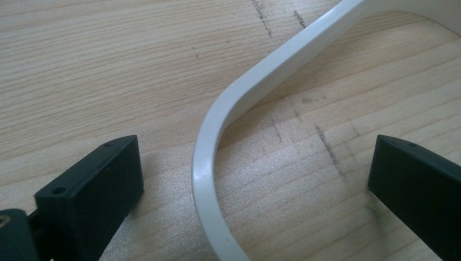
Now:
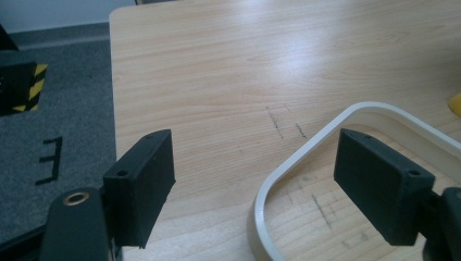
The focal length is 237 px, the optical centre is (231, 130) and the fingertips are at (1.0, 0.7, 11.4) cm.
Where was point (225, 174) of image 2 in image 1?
[166, 93]
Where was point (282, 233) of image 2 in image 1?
[260, 192]
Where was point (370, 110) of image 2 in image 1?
out of view
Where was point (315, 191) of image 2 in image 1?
[323, 121]
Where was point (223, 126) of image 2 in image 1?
[169, 17]
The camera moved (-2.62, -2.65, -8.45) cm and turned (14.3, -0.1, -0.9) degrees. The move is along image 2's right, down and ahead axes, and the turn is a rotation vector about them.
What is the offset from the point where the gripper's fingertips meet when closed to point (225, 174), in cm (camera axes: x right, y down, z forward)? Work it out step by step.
Same point in image 1: (166, 93)
Lens distortion: small
Without the rotation = (166, 93) rotated by (-14.3, 0.1, 0.9) degrees = (167, 152)
Shift in x = 167 - 225 = -58 px
Pixels from centre = 167 - 231 = -64 px
Depth = (focal length * move right - pixels from centre * move ahead) / shift = (237 * (-2.62) - (-64) * (-8.45)) / (-58) = (-620.94 - 540.8) / (-58) = -1161.74 / (-58) = 20.0 cm
Right of the camera = (x - centre x) * depth / focal length = (225 - 231) * 20.0 / 237 = -0.5 cm
Down from the camera = (y - centre y) * depth / focal length = (174 - 130) * 20.0 / 237 = 3.7 cm
From the fingertips = (right, down, depth) - fingertips = (-0.5, 3.7, 20.0) - (1.0, 0.7, 11.4) = (-1.5, 3.0, 8.6) cm
Between the fingers? no
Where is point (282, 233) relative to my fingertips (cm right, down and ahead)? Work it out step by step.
Same point in image 1: (260, 192)
Lens distortion: small
Without the rotation = (260, 192) rotated by (-14.3, 0.1, 0.9) degrees = (262, 262)
Shift in y = 262 - 233 = 29 px
Pixels from centre = 262 - 130 = 132 px
Depth = (focal length * move down - pixels from centre * move ahead) / shift = (237 * (-2.65) - 132 * (-8.45)) / 29 = (-628.05 - (-1115.4)) / 29 = 487.35 / 29 = 16.8 cm
Right of the camera = (x - centre x) * depth / focal length = (282 - 231) * 16.8 / 237 = 3.6 cm
Down from the camera = (y - centre y) * depth / focal length = (233 - 130) * 16.8 / 237 = 7.3 cm
From the fingertips = (right, down, depth) - fingertips = (3.6, 7.3, 16.8) - (1.0, 0.7, 11.4) = (2.6, 6.6, 5.4) cm
Between the fingers? no
